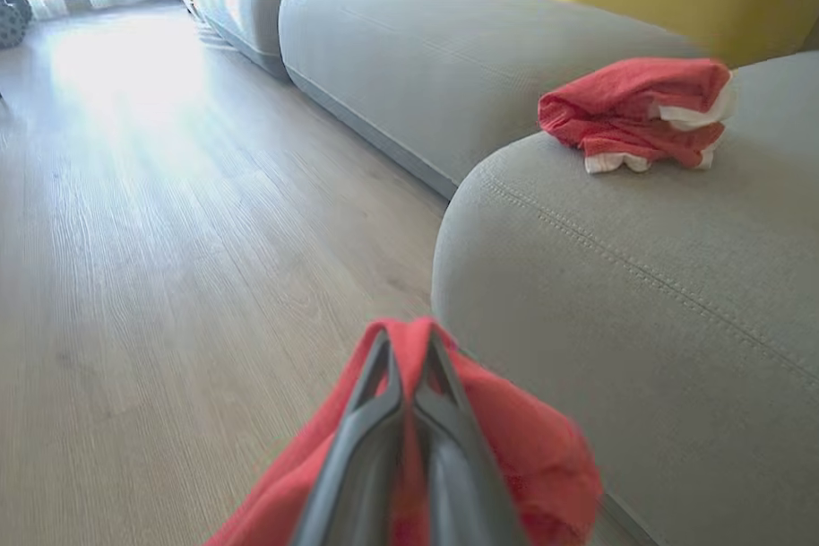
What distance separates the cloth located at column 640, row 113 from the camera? 40.5 centimetres
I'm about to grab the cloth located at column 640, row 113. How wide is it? 10.1 centimetres
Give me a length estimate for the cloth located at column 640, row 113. 17.7 centimetres
